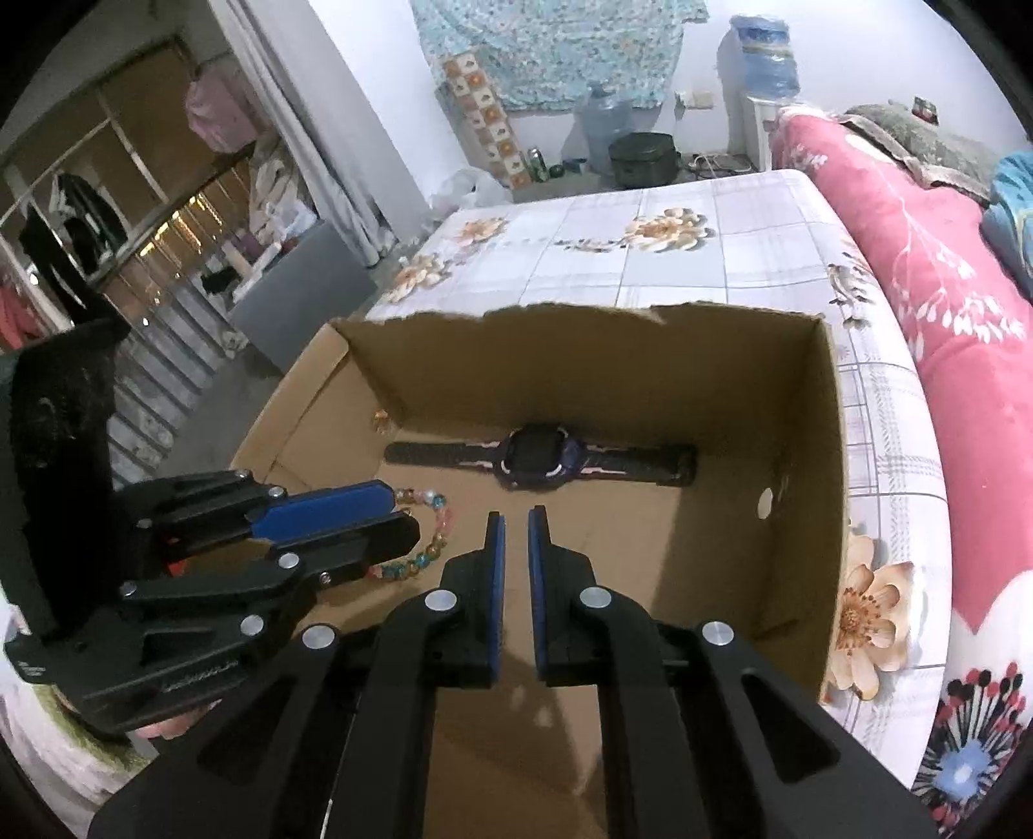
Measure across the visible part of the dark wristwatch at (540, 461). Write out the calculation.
True size ≈ 4.1 cm
Edges: (540, 424), (540, 488)
Apparent size = 488 - 424 = 64 px
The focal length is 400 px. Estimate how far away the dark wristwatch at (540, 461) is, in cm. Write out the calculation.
Depth = focal length × true size / apparent size = 400 × 4.1 / 64 = 25.6 cm
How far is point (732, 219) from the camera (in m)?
0.331
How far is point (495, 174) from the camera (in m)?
1.713
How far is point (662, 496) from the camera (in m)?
0.213
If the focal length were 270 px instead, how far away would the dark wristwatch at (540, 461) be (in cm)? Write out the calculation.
Depth = focal length × true size / apparent size = 270 × 4.1 / 64 = 17.3 cm
